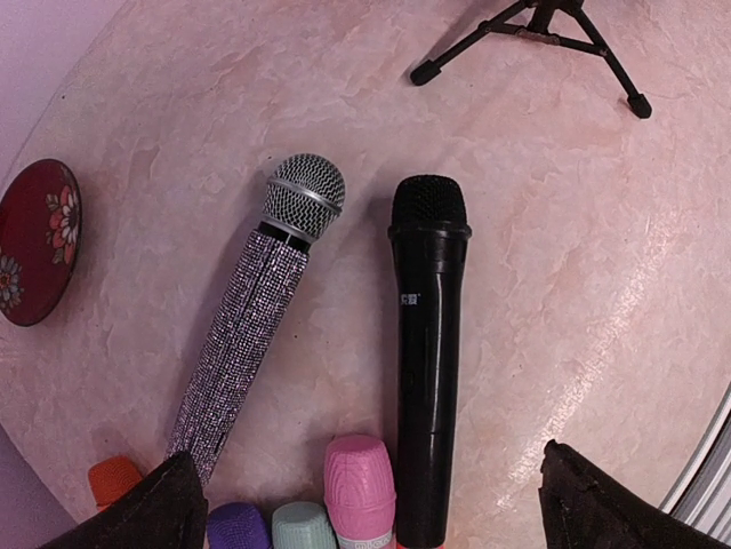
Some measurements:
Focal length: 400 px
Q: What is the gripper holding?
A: Nothing
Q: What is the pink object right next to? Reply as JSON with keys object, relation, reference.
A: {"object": "pink object", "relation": "next to", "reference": "black microphone"}
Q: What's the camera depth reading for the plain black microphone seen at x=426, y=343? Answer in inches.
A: 8.7 inches.
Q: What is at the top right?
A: Black tripod legs
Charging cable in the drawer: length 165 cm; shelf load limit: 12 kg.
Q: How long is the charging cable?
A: 165 cm
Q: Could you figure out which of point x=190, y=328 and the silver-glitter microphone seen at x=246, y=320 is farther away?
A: Point x=190, y=328.
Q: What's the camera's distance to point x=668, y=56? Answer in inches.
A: 10.2 inches.
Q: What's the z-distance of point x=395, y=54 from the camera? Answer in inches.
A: 11.1 inches.
